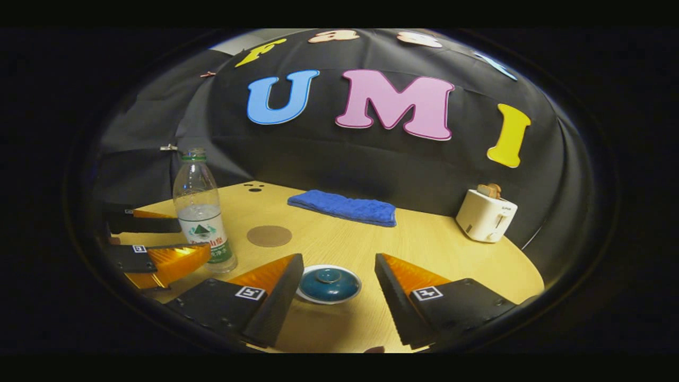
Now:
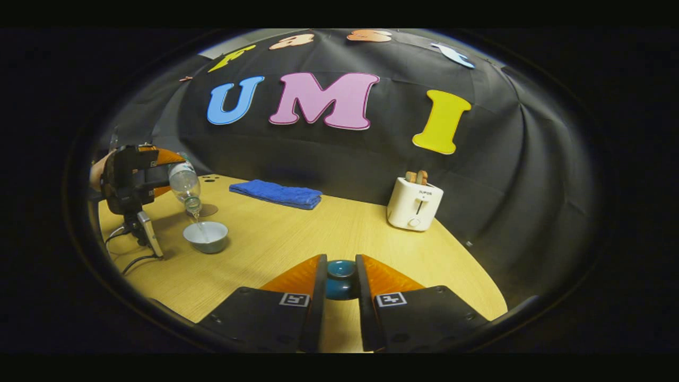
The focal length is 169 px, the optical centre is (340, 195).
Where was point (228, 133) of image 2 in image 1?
[280, 136]
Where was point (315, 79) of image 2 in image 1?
[386, 79]
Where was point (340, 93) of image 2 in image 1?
[418, 98]
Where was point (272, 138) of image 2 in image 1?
[338, 144]
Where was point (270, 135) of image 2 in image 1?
[336, 139]
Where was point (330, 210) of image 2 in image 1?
[411, 227]
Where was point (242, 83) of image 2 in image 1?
[290, 76]
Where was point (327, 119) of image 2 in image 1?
[406, 125]
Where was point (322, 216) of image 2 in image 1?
[409, 234]
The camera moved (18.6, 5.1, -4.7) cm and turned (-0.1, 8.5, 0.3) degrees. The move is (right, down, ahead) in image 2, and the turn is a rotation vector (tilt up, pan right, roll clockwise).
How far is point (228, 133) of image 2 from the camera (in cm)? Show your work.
Same point in image 1: (280, 136)
Lens distortion: too large to triangulate
Estimated depth ~ 63.7 cm
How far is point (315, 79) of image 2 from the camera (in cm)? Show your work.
Same point in image 1: (386, 79)
Lens distortion: too large to triangulate
Estimated depth ~ 51.0 cm
